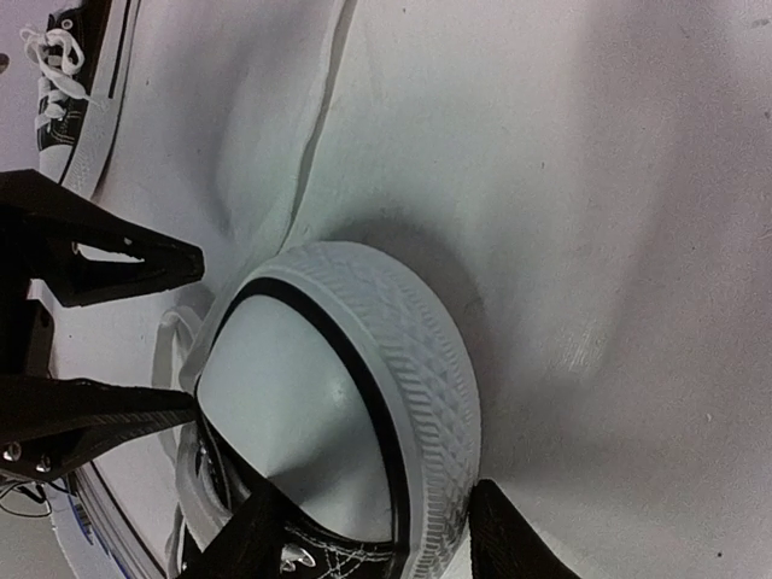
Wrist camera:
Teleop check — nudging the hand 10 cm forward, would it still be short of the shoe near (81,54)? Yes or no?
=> yes
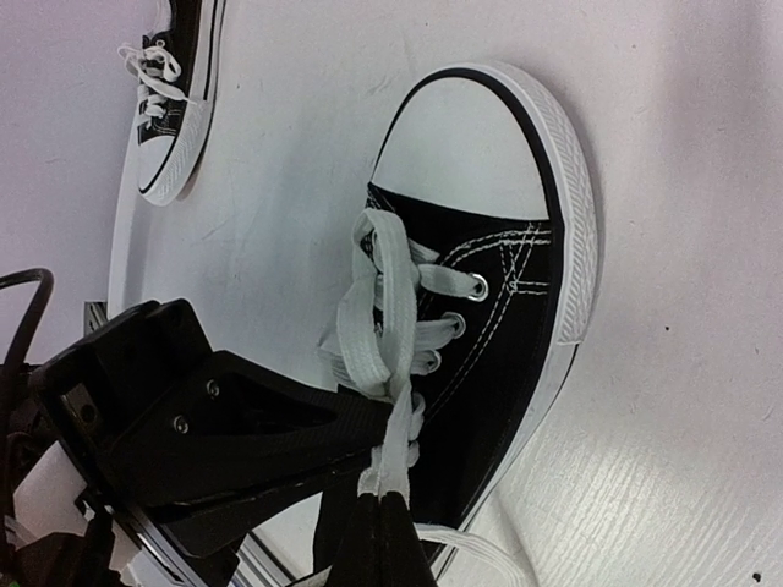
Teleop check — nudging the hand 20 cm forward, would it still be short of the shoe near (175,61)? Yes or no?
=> yes
